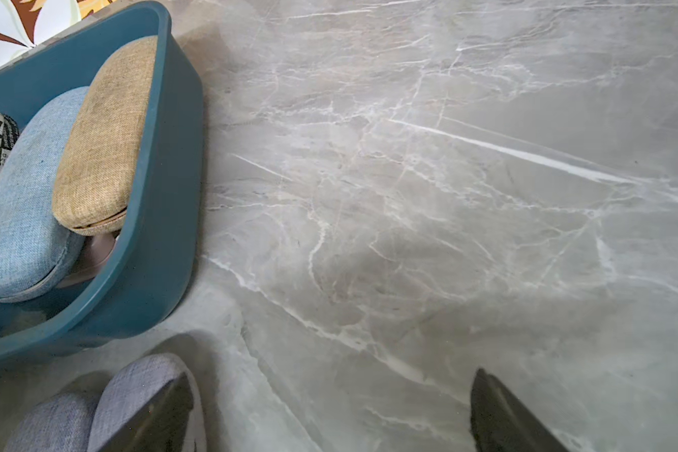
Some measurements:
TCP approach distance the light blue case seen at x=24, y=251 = 98 mm
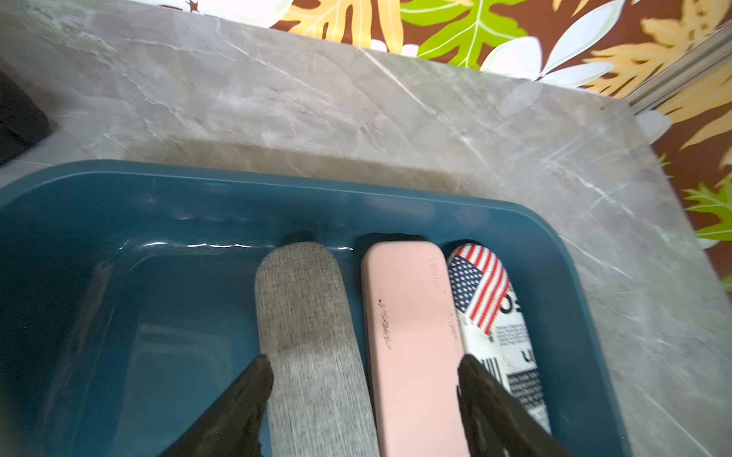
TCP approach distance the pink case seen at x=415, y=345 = 63 mm
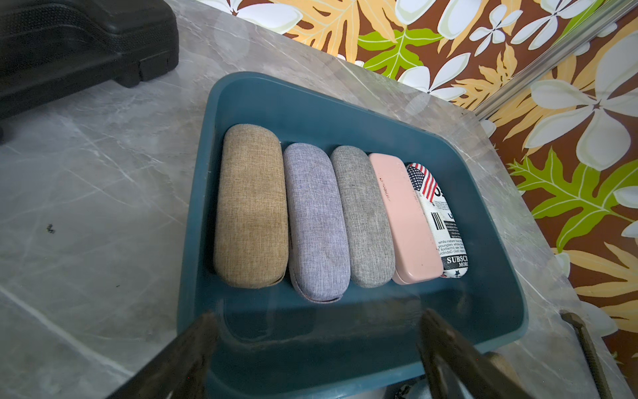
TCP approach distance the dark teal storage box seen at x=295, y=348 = 53 mm
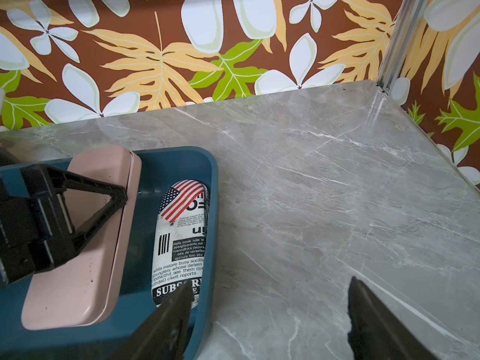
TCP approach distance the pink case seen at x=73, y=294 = 47 mm
